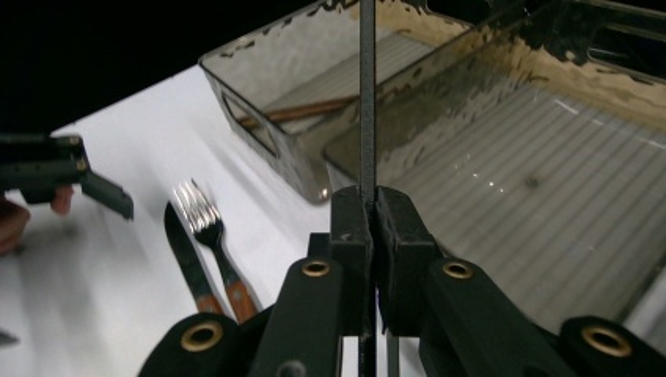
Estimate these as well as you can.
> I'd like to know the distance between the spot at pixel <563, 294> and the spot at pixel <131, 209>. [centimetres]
Just about 29.0 centimetres.
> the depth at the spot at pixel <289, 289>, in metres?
The depth is 0.063 metres.
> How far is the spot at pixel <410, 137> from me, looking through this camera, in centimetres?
That's 26.0 centimetres.
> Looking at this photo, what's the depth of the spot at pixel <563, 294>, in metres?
About 0.201 metres.
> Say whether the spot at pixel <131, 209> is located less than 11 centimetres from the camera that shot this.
no
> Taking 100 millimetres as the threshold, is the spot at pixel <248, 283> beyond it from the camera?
yes
